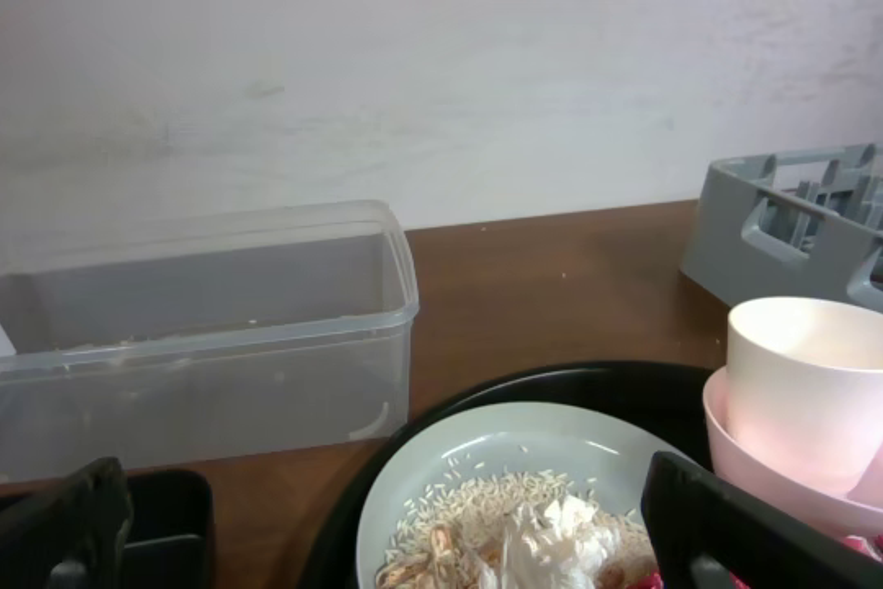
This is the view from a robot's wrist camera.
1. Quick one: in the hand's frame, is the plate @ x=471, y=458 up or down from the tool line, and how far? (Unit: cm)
The gripper should go 14.8 centimeters down.
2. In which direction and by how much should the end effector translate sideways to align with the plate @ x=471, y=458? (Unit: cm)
4.7 centimeters right, approximately.
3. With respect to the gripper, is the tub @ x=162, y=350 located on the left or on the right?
Left, no doubt.
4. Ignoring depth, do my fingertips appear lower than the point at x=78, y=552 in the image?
No.
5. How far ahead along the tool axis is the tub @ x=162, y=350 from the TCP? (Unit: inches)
I'd say 6.3 inches.
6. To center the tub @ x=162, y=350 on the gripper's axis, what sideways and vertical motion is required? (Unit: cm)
Shift 11.7 centimeters left and 7.3 centimeters down.
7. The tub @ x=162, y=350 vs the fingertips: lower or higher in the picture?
In the picture, the tub @ x=162, y=350 appears higher than the fingertips.
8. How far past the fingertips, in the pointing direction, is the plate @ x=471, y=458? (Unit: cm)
The plate @ x=471, y=458 is 16.5 centimeters ahead.
